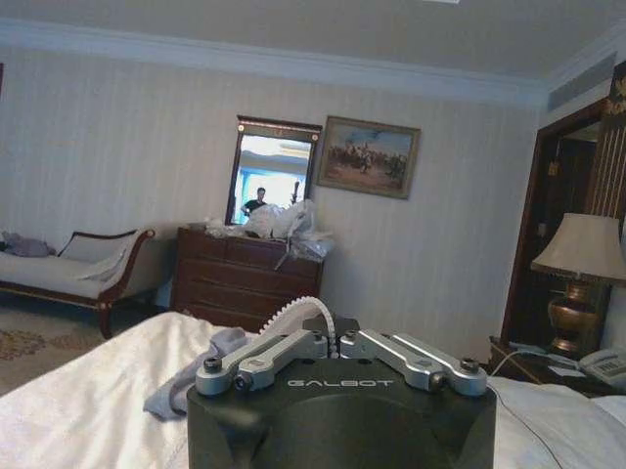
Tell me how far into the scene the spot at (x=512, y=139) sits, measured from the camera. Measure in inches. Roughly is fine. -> 124 in.
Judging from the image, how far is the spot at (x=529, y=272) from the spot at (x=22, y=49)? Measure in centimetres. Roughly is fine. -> 492 cm.
